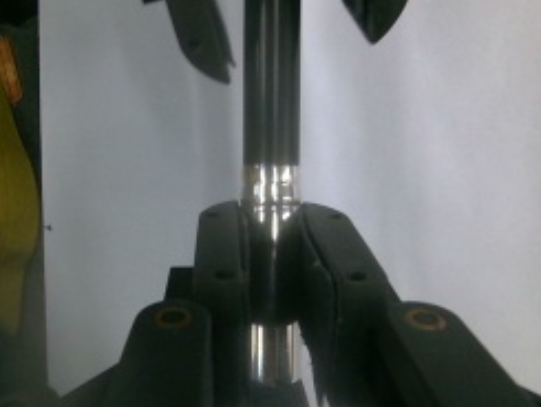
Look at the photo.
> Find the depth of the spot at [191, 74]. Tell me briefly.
The camera is 17.1 cm from the spot at [191, 74].
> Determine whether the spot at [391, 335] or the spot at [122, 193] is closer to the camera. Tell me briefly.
the spot at [391, 335]
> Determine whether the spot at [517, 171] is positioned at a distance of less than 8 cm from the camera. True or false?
False.
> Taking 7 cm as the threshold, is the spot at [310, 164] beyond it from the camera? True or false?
True.
